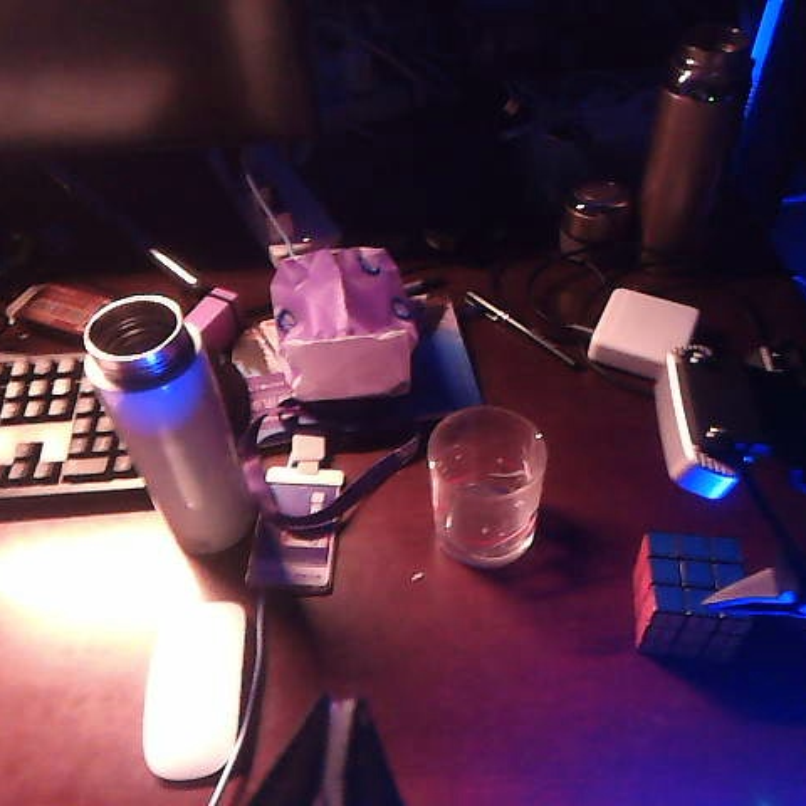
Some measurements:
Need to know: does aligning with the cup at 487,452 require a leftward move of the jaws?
no
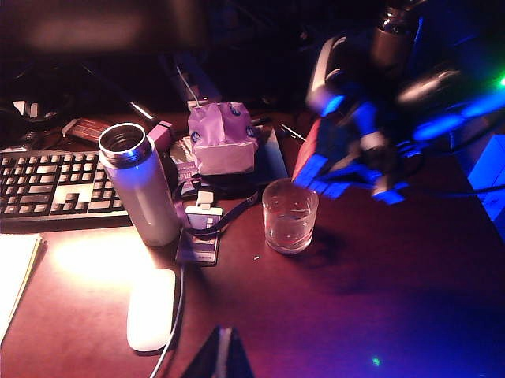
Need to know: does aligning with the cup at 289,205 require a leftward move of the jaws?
no
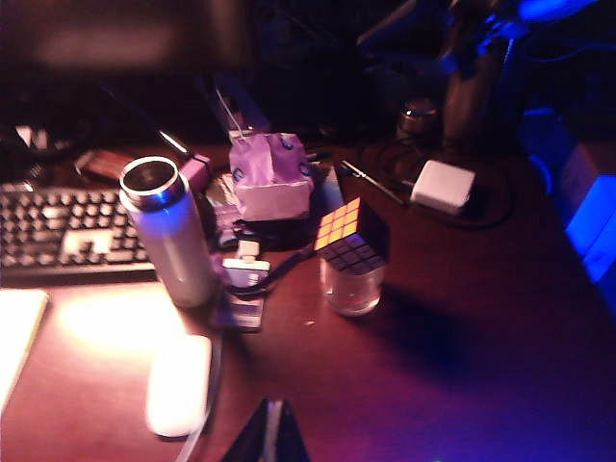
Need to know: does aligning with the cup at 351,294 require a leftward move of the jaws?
no
